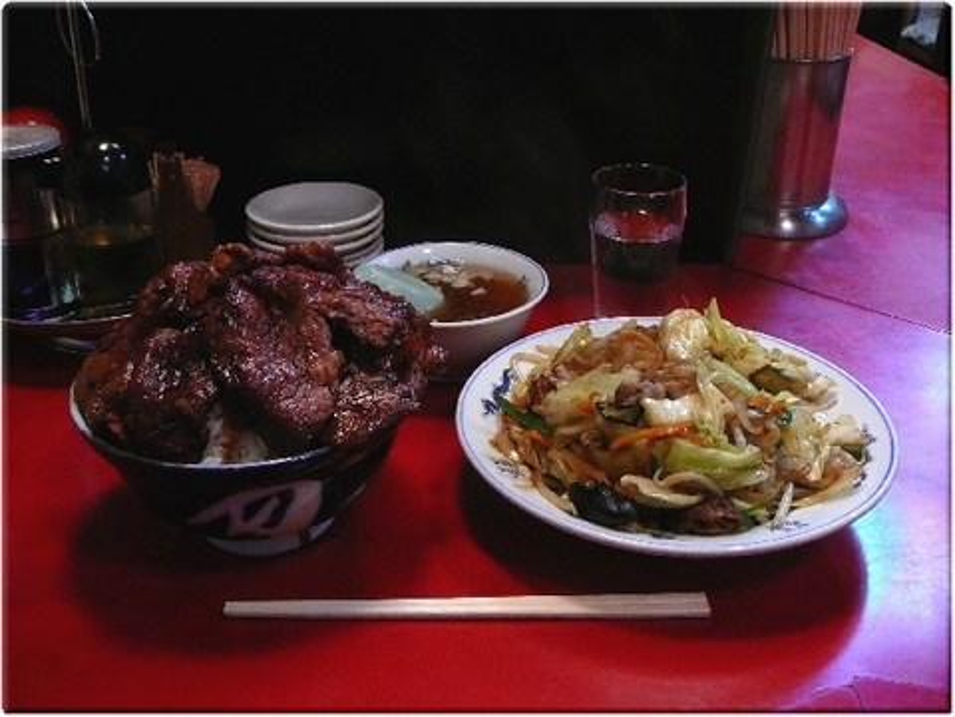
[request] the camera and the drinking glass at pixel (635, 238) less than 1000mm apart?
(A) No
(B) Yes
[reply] B
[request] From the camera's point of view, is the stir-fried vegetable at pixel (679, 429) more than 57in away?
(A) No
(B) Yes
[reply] A
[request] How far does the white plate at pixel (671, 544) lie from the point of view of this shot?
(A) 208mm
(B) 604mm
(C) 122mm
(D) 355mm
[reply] B
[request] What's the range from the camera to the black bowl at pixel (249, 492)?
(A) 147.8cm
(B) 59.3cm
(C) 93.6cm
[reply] B
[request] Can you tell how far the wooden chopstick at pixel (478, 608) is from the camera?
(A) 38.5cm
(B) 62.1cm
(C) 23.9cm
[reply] B
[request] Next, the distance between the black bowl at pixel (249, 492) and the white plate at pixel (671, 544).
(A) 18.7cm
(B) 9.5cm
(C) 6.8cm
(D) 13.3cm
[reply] A
